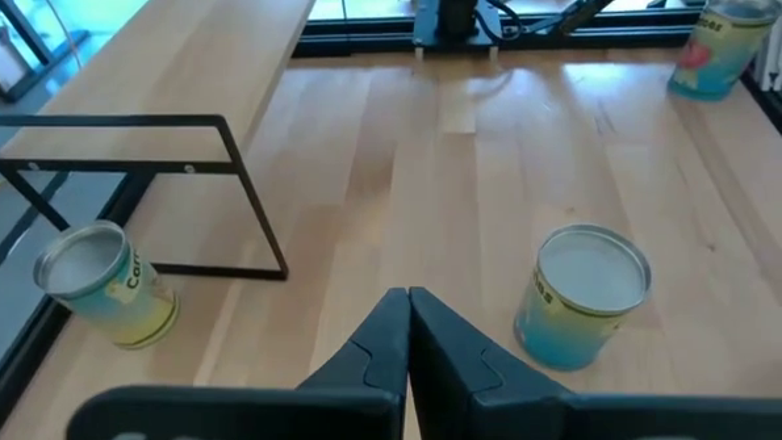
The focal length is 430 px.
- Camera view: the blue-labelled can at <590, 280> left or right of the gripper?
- Should be right.
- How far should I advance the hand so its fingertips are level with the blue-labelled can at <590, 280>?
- Looks like 14.7 centimetres.
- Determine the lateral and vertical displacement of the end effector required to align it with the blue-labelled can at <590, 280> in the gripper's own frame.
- Shift 13.3 centimetres to the right and 6.5 centimetres down.
